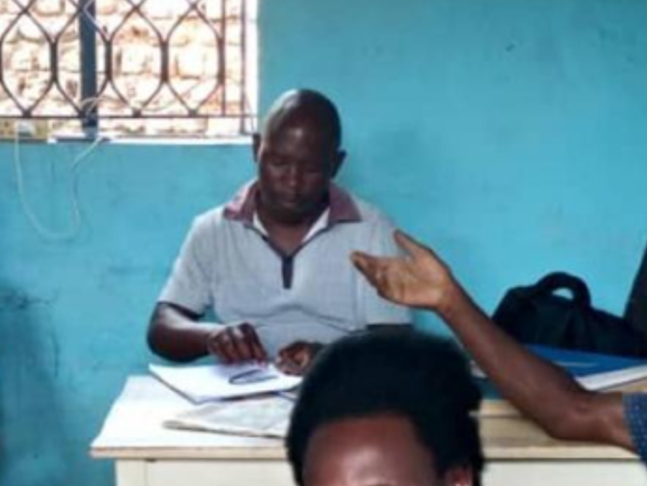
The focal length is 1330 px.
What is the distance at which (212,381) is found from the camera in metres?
2.63

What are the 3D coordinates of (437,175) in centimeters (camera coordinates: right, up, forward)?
(30, 18, 353)

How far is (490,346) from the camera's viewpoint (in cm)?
239

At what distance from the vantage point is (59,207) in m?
3.47

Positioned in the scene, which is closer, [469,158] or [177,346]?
[177,346]

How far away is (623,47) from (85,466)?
1.82 m

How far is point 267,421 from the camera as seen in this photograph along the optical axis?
235 cm

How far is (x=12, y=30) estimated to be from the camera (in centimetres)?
351

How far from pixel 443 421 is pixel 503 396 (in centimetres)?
98

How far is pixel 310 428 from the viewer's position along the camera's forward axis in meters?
1.51

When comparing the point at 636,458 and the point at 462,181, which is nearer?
the point at 636,458

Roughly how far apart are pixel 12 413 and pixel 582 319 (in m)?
1.54

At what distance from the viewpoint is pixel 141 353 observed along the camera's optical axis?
3.55 m

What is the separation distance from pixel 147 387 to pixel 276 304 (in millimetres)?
509

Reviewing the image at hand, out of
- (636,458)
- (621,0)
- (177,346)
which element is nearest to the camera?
(636,458)

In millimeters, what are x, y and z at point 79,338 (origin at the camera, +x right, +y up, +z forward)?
(-652, -256, 3537)

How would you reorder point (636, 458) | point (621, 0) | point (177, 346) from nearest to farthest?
point (636, 458), point (177, 346), point (621, 0)

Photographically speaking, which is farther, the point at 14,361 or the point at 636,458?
the point at 14,361

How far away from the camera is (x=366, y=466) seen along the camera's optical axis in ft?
4.55

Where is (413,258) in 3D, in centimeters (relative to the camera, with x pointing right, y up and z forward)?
(17, -3, 247)

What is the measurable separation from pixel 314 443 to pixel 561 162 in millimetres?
2235

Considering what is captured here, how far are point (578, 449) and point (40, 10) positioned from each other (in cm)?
196

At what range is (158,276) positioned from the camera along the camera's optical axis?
11.6 feet
